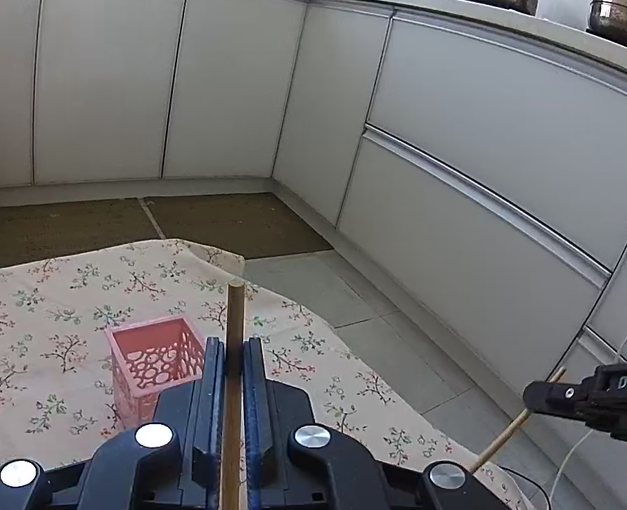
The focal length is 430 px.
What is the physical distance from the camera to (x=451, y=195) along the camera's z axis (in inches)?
36.66

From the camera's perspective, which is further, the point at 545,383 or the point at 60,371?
the point at 60,371

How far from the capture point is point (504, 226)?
0.83 m

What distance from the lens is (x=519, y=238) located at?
802mm

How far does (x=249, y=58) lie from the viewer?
1.22 meters

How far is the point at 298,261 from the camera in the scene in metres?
1.23

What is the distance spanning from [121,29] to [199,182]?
0.57 meters

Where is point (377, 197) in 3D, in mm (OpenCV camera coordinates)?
(170, -148, 1119)

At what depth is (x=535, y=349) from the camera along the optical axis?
781mm

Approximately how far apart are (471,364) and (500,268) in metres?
0.25

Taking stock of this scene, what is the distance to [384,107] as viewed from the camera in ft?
3.46

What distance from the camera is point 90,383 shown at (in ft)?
1.26

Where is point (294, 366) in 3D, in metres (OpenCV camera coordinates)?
(-0.019, 0.129, 0.496)

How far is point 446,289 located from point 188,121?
873mm

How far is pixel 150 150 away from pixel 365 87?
25.88 inches

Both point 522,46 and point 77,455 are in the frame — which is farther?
point 522,46

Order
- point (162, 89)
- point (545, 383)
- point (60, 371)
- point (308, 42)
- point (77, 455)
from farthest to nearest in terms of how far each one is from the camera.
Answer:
point (308, 42) → point (162, 89) → point (60, 371) → point (77, 455) → point (545, 383)

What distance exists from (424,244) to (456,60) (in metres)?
0.43

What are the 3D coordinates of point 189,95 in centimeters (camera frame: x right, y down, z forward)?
(-35.4, -47.3, 118.1)

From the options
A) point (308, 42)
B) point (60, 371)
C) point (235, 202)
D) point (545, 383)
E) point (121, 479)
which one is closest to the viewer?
point (121, 479)

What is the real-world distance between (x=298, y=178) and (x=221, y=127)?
29.8cm

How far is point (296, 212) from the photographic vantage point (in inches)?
58.80

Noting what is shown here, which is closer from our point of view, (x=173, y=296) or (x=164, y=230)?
(x=173, y=296)
